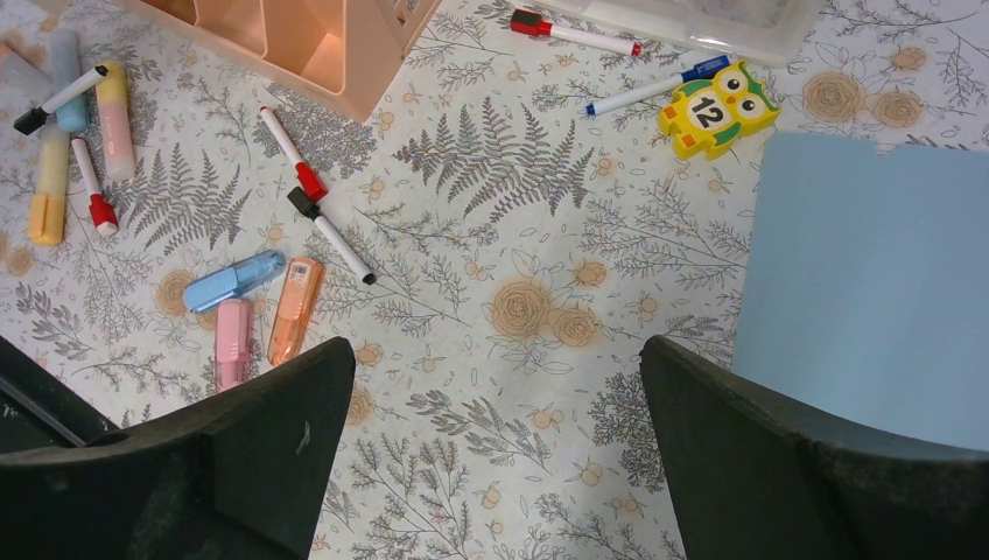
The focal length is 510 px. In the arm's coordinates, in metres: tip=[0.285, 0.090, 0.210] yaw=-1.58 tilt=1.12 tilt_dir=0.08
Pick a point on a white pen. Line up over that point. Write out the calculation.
White pen: pixel (300, 201)
Spot straight below the gripper: (558, 382)
Gap right in the picture ≈ -0.199 m
Gap up in the picture ≈ 0.143 m
Picture right, in the arm's axes = (cos(yaw), sin(yaw)) = (cos(-1.58), sin(-1.58)) = (-0.009, -1.000)
Picture up, in the arm's axes = (-sin(yaw), cos(yaw)) = (1.000, -0.009)
Move = gap right * picture right + gap up * picture up = -0.199 * (-0.009, -1.000) + 0.143 * (1.000, -0.009) = (0.145, 0.198) m
New position = tip + move = (0.285, 0.090) + (0.145, 0.198) = (0.430, 0.288) m
Length of the move = sqrt(0.145^2 + 0.198^2) = 0.245 m
Lined up before moving (within 0.02 m)? 0.245 >= 0.02, so no
